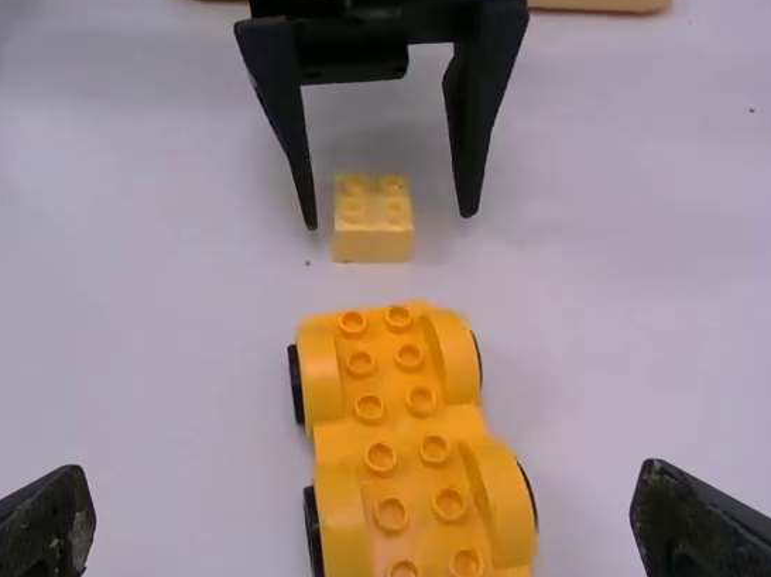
### I'd like to know the width of the light yellow block at pixel (373, 206). I need it in centimetres. Just the number.
3.2

### How far off is the light yellow block at pixel (373, 206) from whoever took this picture? I need it in centimetres. Just the number.
23.4

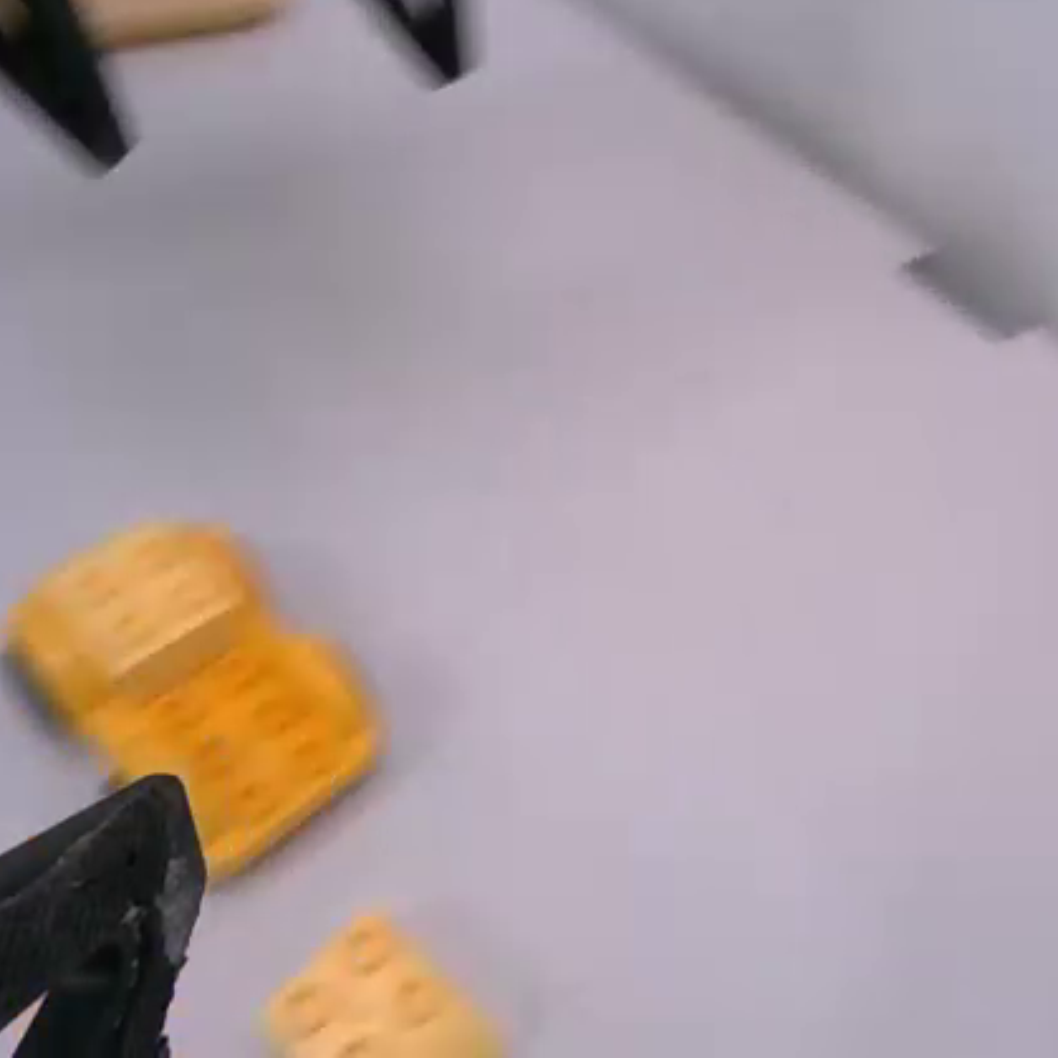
### How far off is the yellow vehicle at pixel (150, 640) from whoever took this picture? I need it in centimetres. Just the number.
23.8

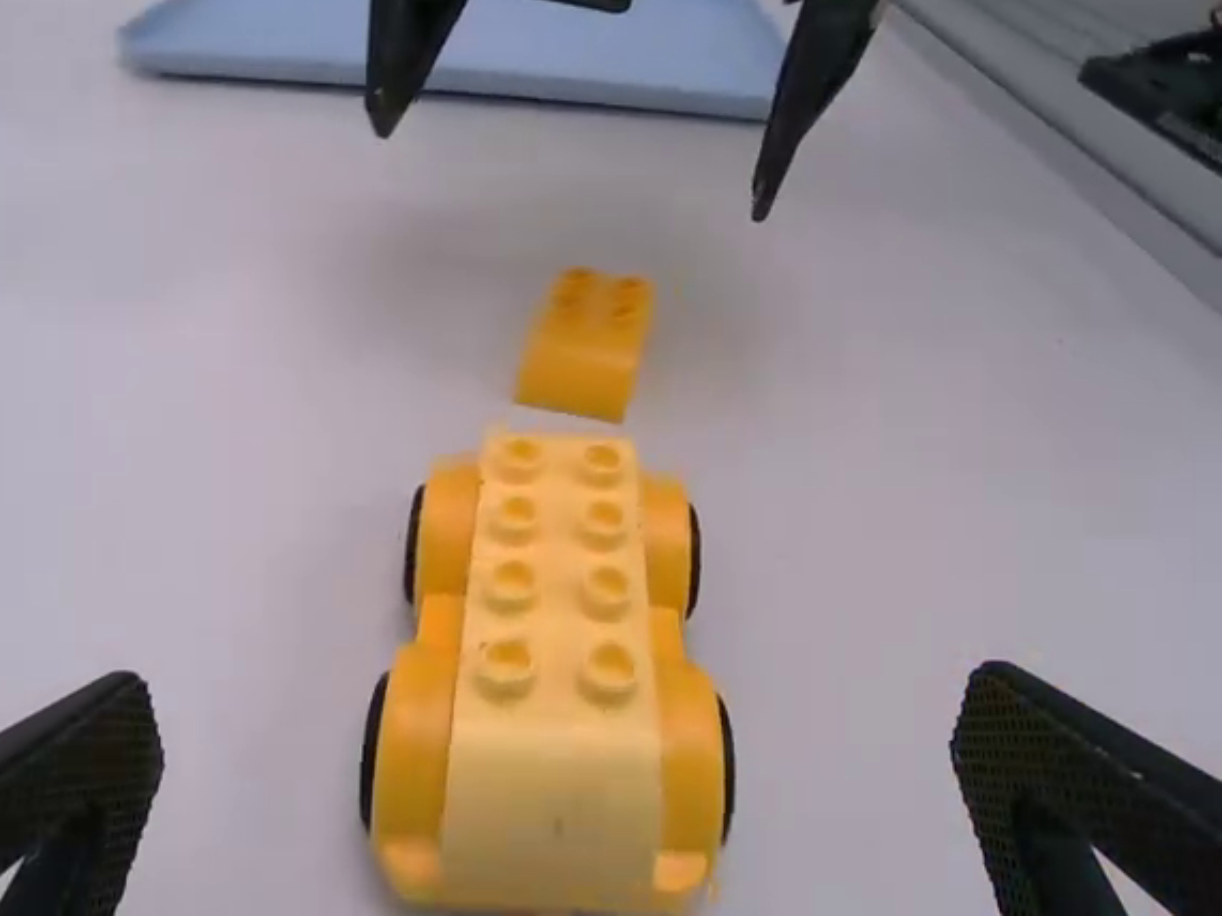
### How far off is the block at pixel (587, 339) from whoever took this picture? I need it in centimetres. Just the number.
24.4

